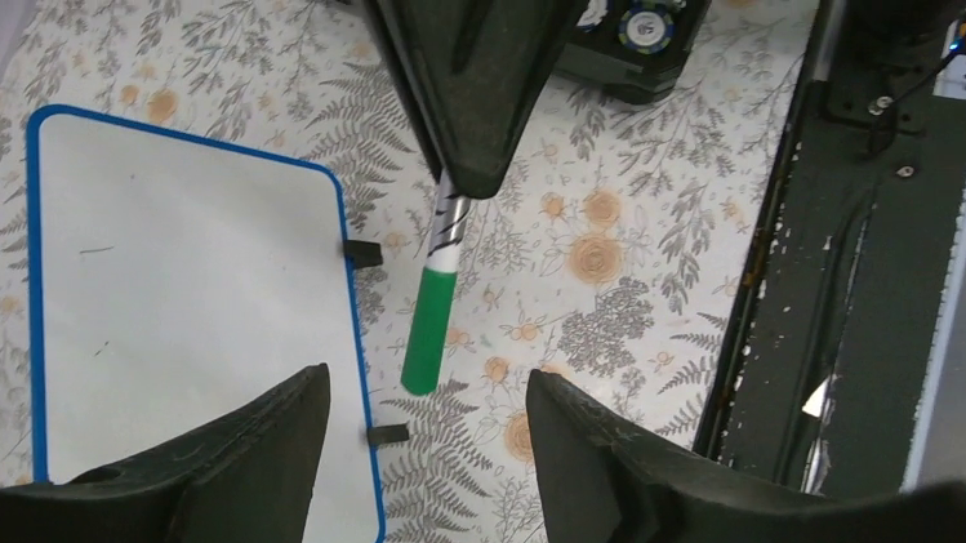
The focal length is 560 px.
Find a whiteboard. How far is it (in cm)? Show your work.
Position in the image: (191, 310)
Opposite edges: (31, 348), (361, 338)
Size in the image = √((361 − 31)² + (348 − 338)²) = 330 px
True size ≈ 20.9 cm
Depth = focal length × true size ÷ size in the image = 560 × 20.9 ÷ 330 = 35.5 cm
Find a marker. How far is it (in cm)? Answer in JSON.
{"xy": [430, 323], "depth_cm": 17.4}
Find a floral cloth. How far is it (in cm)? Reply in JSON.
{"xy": [604, 258], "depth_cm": 43.7}
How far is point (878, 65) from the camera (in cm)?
41.9
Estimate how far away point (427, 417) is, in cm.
43.6
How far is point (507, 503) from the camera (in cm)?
41.9
